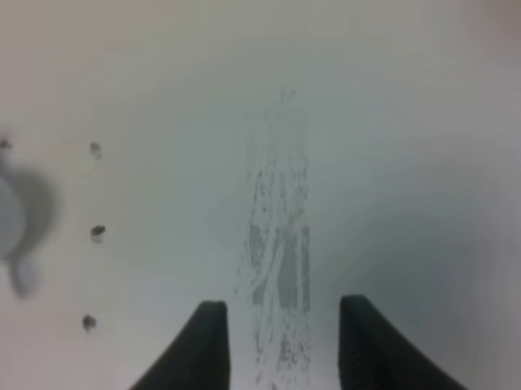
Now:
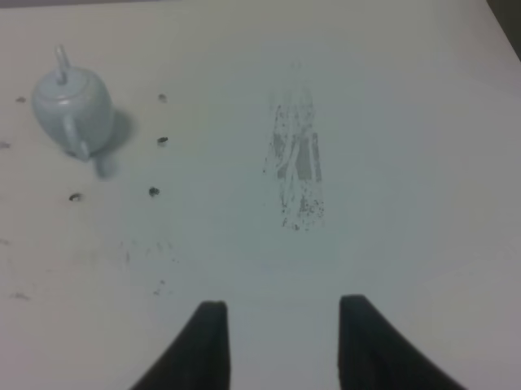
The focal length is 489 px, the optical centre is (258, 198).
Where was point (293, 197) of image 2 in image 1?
[272, 338]
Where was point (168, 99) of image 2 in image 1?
[104, 154]
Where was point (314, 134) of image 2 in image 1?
[305, 228]
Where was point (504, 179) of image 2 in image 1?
out of view
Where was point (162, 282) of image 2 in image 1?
out of view
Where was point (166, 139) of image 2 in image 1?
[103, 229]
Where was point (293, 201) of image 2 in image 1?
[271, 346]
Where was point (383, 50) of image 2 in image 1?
[410, 65]
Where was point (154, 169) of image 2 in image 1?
[89, 283]
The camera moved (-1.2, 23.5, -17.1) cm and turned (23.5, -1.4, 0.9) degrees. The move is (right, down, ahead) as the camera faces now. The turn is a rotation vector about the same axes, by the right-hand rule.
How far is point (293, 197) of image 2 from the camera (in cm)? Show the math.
Same point in image 1: (272, 338)
Lens distortion: small
Without the rotation = (272, 338) rotated by (-23.5, 1.4, -0.9) degrees = (294, 601)
Parallax in y = 601 − 197 = 404 px
Pixels from centre = 601 − 198 = 403 px
Depth = (focal length × move down − pixels from centre × move ahead) / parallax = (489 × 23.5 − 403 × (-17.1)) / 404 = (11491.5 − (-6891.3)) / 404 = 18382.8 / 404 = 45.5 cm
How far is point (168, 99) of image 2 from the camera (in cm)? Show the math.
Same point in image 1: (104, 154)
Lens distortion: small
Without the rotation = (104, 154) rotated by (-23.5, 1.4, -0.9) degrees = (111, 362)
Parallax in y = 362 − 99 = 263 px
Pixels from centre = 362 − 198 = 164 px
Depth = (focal length × move down − pixels from centre × move ahead) / parallax = (489 × 23.5 − 164 × (-17.1)) / 263 = (11491.5 − (-2804.4)) / 263 = 14295.9 / 263 = 54.4 cm
